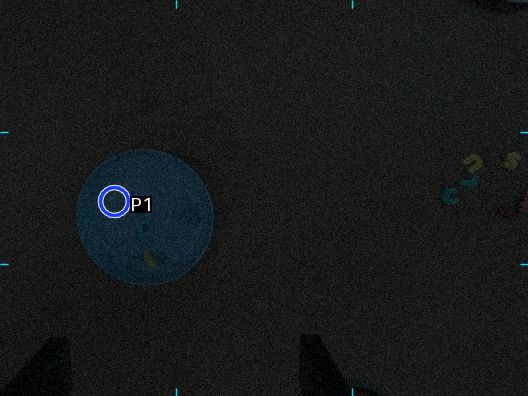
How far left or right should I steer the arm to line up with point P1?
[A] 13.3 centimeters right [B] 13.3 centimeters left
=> B
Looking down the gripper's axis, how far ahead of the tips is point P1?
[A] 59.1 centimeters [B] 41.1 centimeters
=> B
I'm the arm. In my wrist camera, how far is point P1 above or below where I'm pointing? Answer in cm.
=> 1.9 centimeters up
